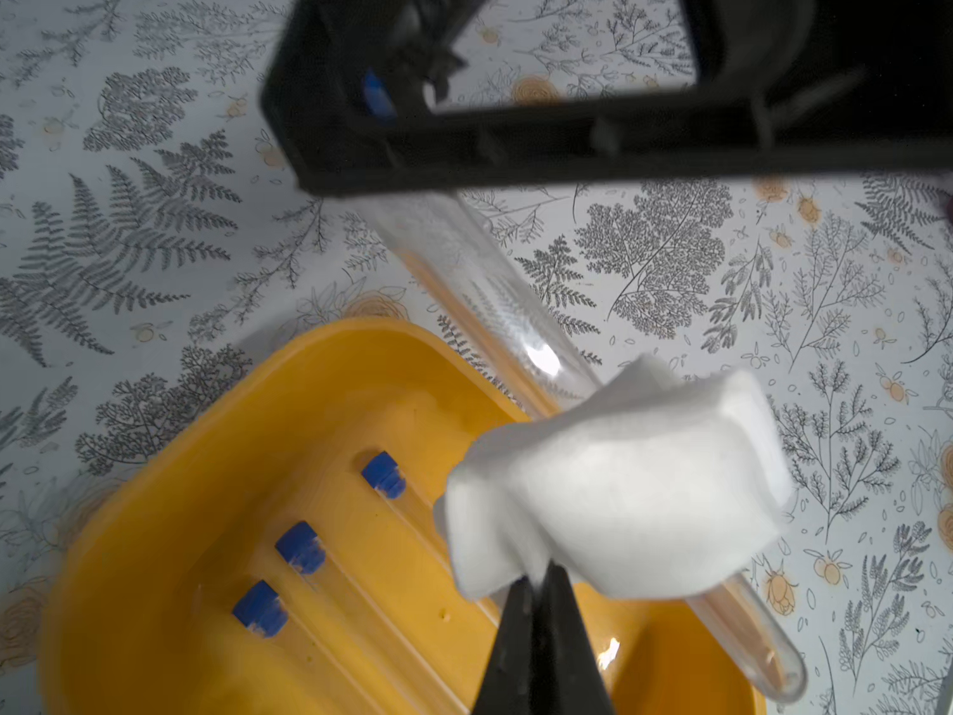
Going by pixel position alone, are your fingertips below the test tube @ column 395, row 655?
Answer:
No.
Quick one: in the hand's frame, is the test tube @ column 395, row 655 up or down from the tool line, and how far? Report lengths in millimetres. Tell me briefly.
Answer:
It's 123 millimeters down.
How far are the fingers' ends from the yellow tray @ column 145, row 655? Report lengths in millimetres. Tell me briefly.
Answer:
Estimated at 165 millimeters.
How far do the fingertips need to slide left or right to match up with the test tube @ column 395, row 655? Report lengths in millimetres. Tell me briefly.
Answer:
I'd say 64 millimeters to the left.
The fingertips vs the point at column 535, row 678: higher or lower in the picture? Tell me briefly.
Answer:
In the picture, the fingertips appear higher than the point at column 535, row 678.
